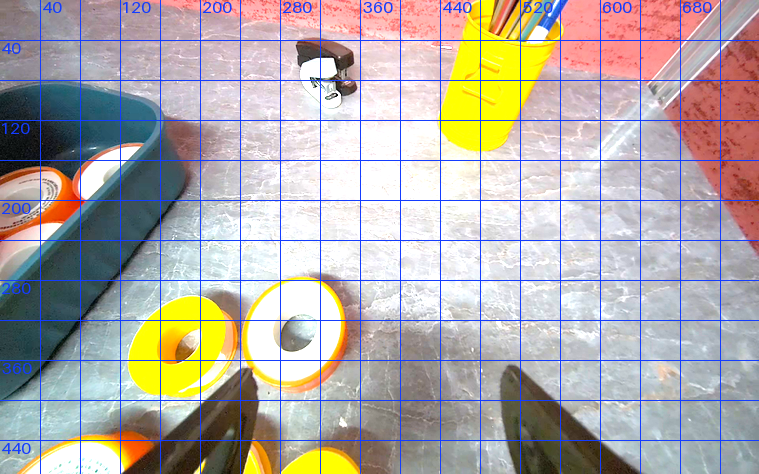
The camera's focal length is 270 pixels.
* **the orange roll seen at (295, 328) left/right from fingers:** left 0.064 m
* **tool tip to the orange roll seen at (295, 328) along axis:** 0.094 m
